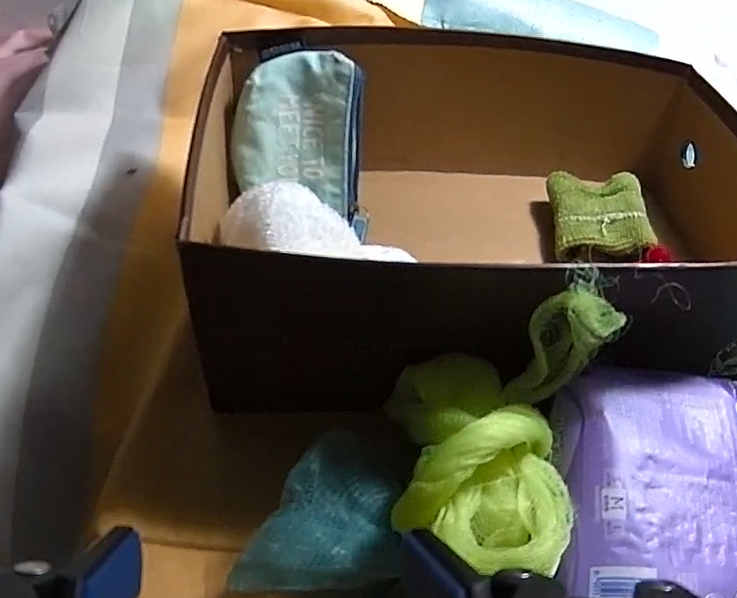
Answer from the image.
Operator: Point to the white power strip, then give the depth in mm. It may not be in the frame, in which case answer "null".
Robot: null
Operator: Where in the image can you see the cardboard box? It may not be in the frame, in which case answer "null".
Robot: (x=432, y=342)
